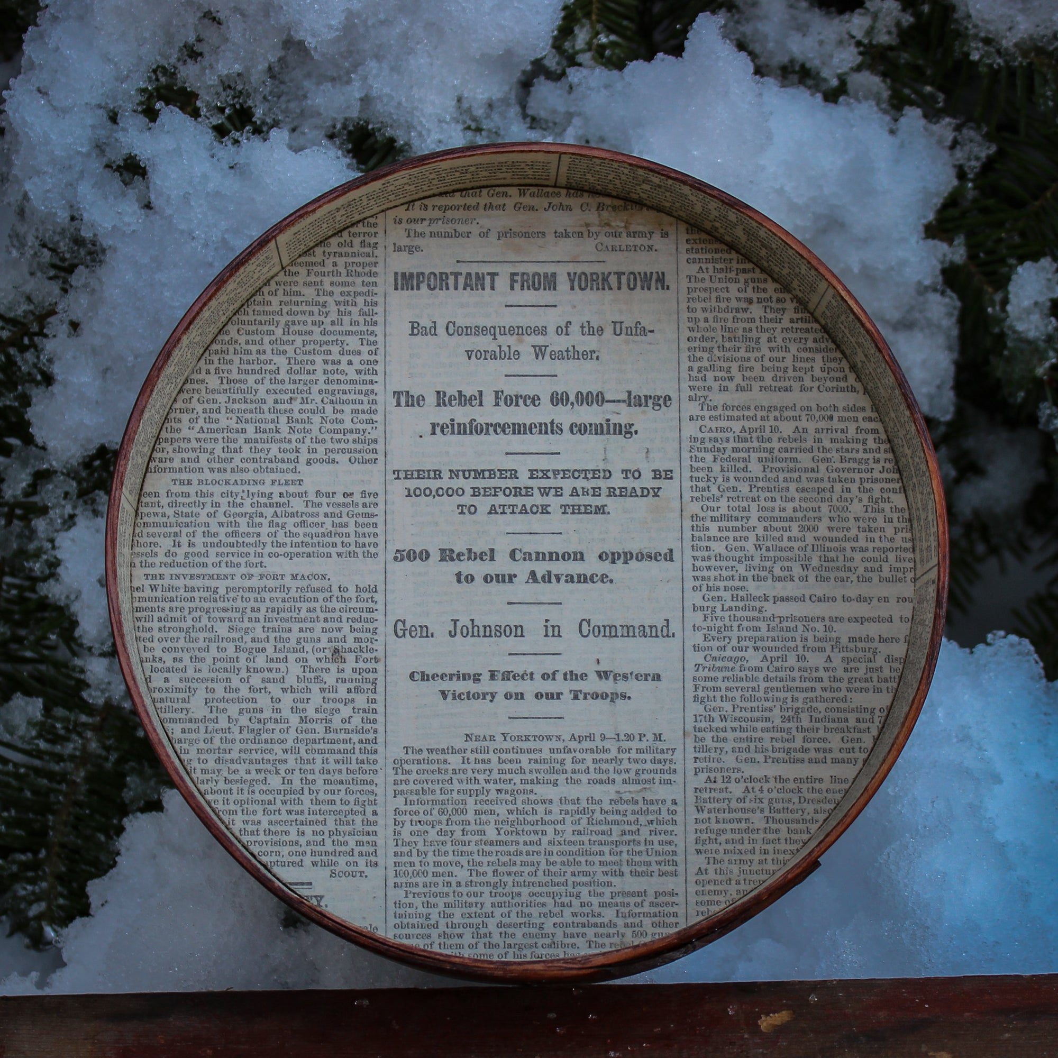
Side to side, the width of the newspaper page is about 15cm.
